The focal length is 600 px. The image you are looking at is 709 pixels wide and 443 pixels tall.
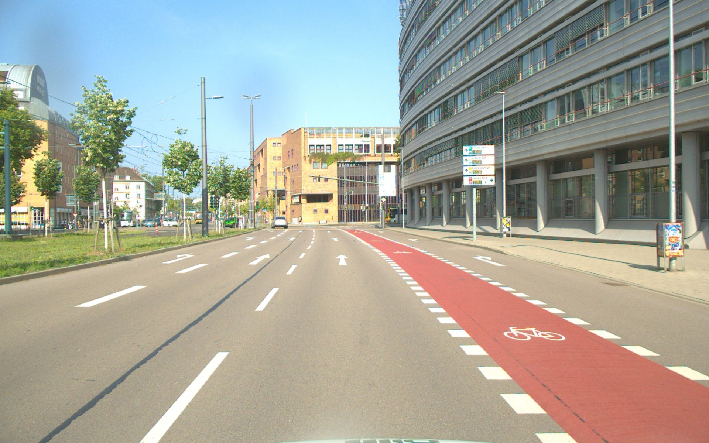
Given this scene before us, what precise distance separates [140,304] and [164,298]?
775mm

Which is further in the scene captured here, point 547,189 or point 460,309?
point 547,189

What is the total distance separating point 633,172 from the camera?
27.6 m

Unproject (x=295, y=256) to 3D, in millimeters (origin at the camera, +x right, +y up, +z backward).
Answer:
(-2341, -1344, -21728)

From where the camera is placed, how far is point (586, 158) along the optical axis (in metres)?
31.2

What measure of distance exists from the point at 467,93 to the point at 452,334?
39376 millimetres

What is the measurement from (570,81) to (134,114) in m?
21.1

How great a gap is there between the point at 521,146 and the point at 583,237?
7.70m

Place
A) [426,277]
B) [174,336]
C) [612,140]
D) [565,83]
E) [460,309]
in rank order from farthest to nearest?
1. [565,83]
2. [612,140]
3. [426,277]
4. [460,309]
5. [174,336]

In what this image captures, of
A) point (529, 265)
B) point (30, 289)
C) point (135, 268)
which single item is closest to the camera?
point (30, 289)

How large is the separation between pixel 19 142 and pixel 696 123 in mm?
66941

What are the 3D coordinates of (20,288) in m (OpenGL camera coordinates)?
(-6.82, -1.34, -11.98)

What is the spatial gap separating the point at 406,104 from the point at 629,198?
138 ft

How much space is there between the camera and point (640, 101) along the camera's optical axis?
2472 centimetres

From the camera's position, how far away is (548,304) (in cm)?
1058

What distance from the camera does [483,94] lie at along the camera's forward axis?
1647 inches

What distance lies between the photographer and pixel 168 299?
34.6ft

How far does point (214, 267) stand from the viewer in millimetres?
17203

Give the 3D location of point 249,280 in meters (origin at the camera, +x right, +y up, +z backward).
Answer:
(-2.60, -1.39, -14.04)

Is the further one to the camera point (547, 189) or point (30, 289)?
point (547, 189)

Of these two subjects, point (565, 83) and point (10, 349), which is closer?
point (10, 349)

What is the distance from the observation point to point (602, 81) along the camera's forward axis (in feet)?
92.0

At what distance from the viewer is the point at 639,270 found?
1613cm
